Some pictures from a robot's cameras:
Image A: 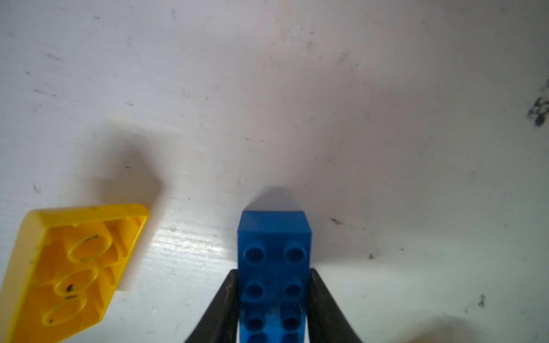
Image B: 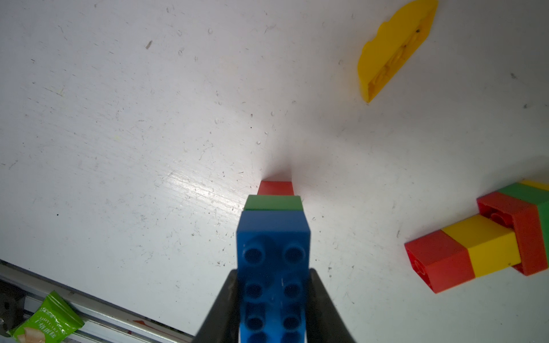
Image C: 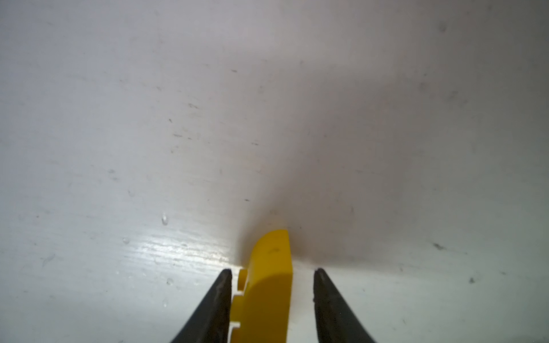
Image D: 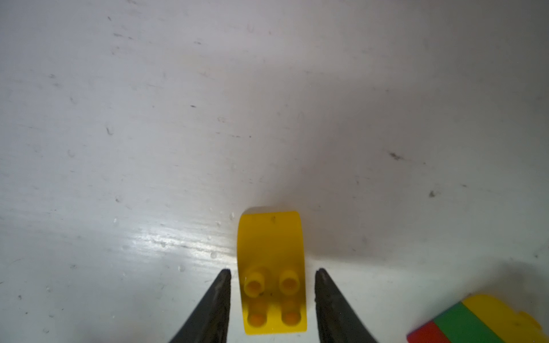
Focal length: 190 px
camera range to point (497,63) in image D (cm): 9.2
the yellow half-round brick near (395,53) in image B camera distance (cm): 13.7
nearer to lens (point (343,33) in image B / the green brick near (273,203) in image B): green brick near (273,203) in image B
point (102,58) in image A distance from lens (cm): 7.9
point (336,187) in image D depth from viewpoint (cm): 10.3
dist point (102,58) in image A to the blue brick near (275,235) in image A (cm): 9.8
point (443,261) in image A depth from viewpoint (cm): 10.9
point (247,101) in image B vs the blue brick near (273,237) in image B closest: blue brick near (273,237) in image B
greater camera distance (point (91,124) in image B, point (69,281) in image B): point (69,281) in image B
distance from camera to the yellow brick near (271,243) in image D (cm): 8.9
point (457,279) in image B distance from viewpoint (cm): 17.8
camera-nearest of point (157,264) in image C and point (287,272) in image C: point (287,272) in image C
